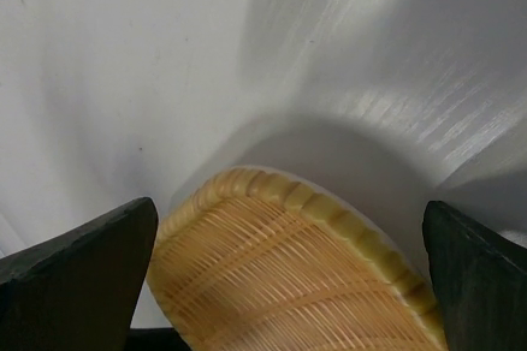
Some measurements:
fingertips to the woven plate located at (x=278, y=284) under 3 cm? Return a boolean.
false
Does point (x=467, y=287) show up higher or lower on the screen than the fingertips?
lower
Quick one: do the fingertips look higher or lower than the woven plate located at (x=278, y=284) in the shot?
higher
